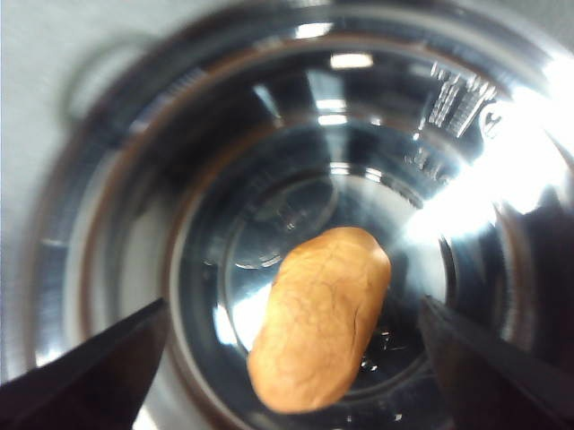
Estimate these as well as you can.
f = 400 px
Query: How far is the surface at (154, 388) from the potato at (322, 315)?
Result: 9.8 centimetres
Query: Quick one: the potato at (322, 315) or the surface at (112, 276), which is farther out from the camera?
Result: the surface at (112, 276)
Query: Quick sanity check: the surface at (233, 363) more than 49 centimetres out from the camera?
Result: no
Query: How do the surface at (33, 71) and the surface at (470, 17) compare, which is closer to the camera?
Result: the surface at (470, 17)
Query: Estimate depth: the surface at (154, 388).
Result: 20.2 centimetres
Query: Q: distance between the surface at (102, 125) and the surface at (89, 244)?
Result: 5.3 centimetres
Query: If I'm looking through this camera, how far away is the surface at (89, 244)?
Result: 18.1 centimetres
